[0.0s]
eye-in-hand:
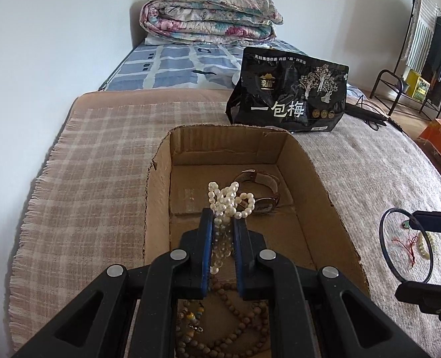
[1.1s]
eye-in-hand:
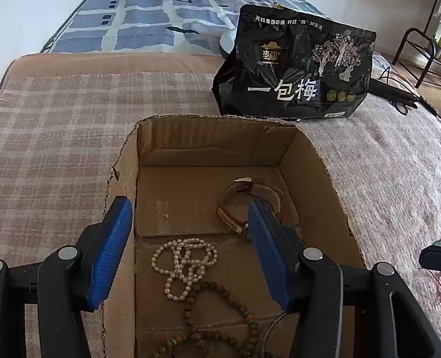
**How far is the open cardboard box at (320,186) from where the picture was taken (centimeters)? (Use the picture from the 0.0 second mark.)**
around 20.4cm

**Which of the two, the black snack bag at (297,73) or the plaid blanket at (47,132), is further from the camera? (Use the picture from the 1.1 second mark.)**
the black snack bag

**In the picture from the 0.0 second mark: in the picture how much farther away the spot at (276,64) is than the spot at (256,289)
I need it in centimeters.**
around 21.2cm

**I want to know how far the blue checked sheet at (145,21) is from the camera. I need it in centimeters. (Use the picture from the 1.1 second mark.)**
around 54.0cm

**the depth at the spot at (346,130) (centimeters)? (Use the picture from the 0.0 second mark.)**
around 40.7cm

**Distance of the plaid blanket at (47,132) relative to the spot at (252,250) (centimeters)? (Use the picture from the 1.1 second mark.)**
around 26.5cm

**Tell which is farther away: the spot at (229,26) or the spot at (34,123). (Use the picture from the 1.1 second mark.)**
the spot at (229,26)

